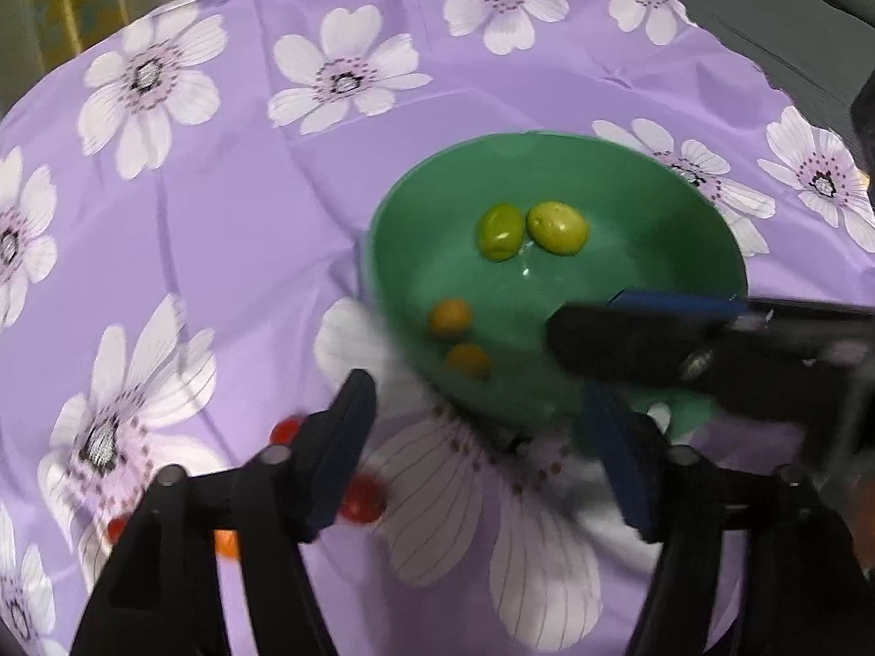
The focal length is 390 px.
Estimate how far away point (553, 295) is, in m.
0.27
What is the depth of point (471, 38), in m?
0.57
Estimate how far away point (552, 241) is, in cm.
28.0
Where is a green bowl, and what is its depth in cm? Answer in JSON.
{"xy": [655, 236], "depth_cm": 26.3}
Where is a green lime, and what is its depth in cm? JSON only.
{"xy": [502, 227], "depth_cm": 27.6}
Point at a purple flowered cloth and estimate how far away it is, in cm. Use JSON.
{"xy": [171, 206], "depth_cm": 33.3}
